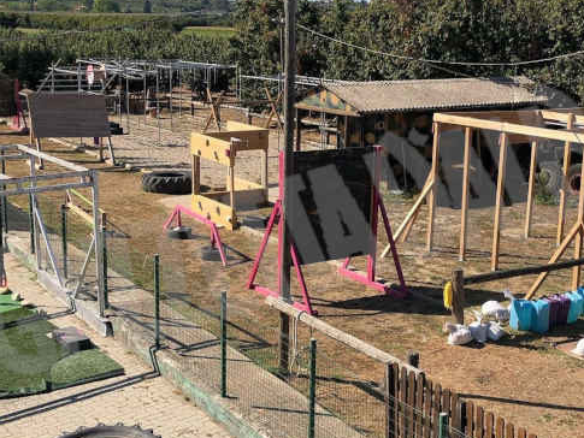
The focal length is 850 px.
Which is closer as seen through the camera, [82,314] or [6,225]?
[82,314]

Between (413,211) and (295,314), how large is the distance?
24.9 ft

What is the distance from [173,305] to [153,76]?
114 ft

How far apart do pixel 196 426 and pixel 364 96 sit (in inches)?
562

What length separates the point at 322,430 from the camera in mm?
9002

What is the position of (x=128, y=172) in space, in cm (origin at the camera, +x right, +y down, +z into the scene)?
(-477, -135, 2508)

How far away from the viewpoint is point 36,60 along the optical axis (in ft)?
164

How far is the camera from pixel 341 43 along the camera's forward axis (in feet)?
113

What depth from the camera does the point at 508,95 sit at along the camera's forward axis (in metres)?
24.6

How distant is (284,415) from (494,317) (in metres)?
4.50

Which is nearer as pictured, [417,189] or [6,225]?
[6,225]

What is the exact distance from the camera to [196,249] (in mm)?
16741

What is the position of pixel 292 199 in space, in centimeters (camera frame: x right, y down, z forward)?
(0, -30, 1309)

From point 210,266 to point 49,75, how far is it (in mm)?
21789

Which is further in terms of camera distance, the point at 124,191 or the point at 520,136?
the point at 124,191

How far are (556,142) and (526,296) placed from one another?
11.7 m

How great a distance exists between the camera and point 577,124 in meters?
17.4

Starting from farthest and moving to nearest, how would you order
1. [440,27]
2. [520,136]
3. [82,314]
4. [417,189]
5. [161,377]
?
[440,27] → [417,189] → [520,136] → [82,314] → [161,377]

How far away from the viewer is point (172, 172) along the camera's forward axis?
76.6 ft

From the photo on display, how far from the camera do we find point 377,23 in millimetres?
34495

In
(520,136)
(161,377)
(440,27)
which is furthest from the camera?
(440,27)

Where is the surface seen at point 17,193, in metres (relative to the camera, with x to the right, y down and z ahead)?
(-3.85, -0.36, 12.10)

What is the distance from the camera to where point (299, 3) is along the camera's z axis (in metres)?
39.7
